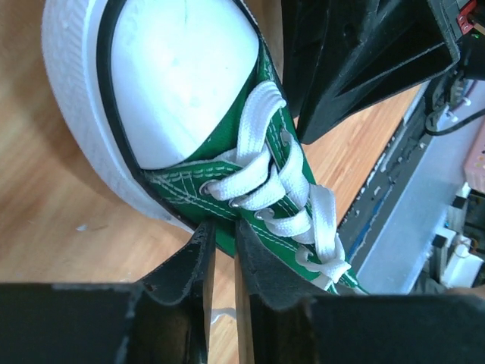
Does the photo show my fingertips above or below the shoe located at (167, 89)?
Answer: Below
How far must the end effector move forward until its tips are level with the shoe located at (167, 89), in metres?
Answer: 0.007 metres
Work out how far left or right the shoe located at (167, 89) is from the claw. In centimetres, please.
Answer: Left: 1.7 centimetres
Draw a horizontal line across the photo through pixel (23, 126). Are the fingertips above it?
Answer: No
